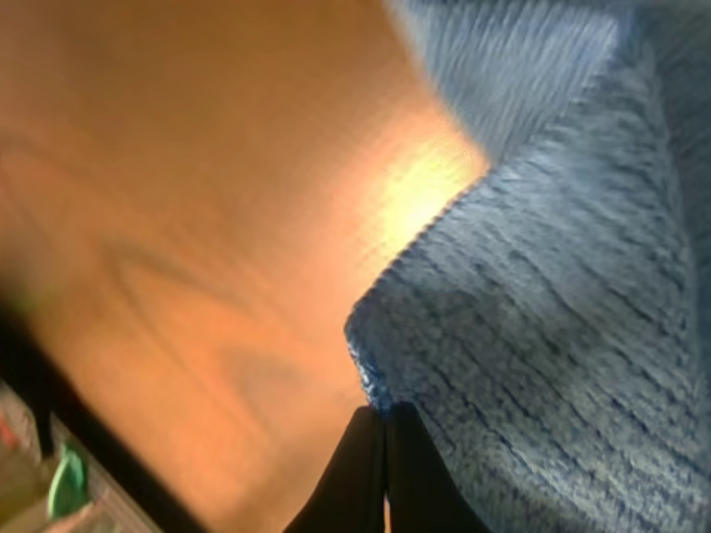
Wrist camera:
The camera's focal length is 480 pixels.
Which is nearer to us in this shot, the spot at (677, 163) or the spot at (298, 157)? Reply in plain English. Of the two, the spot at (677, 163) and the spot at (298, 157), the one nearest the camera is the spot at (677, 163).
i need the depth for the spot at (117, 350)
Reply in plain English. The camera depth at the spot at (117, 350) is 0.288 m.
Find the distance between the spot at (209, 48) and the camera. Reply in plain English. The depth of the spot at (209, 48) is 0.158 m.
